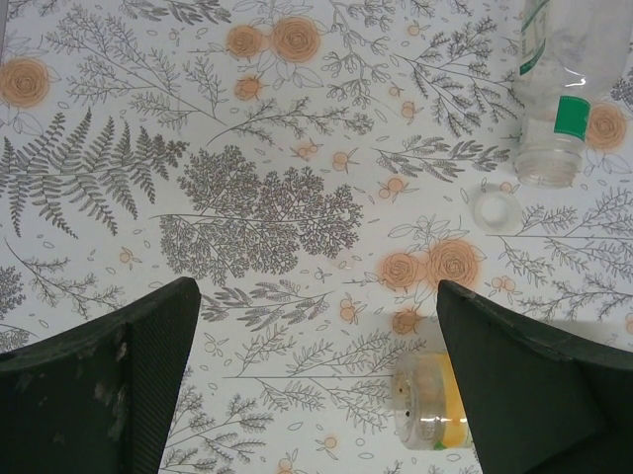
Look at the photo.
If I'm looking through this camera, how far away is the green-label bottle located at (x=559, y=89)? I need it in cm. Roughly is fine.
Roughly 27 cm

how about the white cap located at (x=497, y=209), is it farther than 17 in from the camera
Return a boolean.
False

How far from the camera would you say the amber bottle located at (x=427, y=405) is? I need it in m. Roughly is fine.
Roughly 0.24 m

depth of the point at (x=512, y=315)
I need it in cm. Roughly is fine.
Roughly 10 cm

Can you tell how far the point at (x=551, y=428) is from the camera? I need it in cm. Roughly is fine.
Roughly 8 cm

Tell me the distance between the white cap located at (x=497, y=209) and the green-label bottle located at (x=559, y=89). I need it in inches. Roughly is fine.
Roughly 4 in

